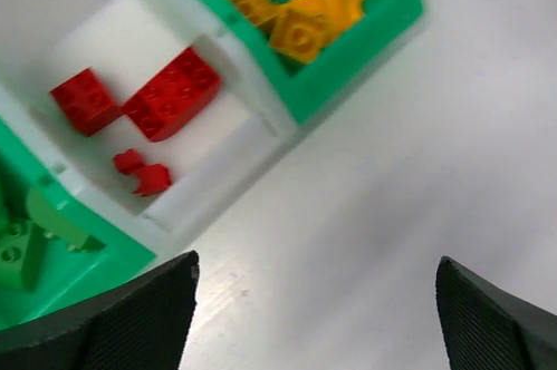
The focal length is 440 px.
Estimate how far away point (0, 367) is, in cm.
6.2
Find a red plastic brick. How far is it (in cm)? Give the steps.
Pixel: (181, 90)
Edge pixels: (140, 127), (208, 65)
Size in pixels = √((208 − 140)² + (127 − 65)²) = 92 px
Actual size ≈ 6.1 cm
Distance = focal length × actual size ÷ size in pixels = 440 × 6.1 ÷ 92 = 29.2 cm
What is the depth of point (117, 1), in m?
0.32
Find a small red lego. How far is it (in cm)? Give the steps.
Pixel: (156, 181)
Edge pixels: (140, 179), (171, 179)
Size in pixels = 171 − 140 = 31 px
Actual size ≈ 2.0 cm
Distance = focal length × actual size ÷ size in pixels = 440 × 2.0 ÷ 31 = 28.4 cm
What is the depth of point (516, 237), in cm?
31.1
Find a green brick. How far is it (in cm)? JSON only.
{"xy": [10, 257], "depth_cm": 27.3}
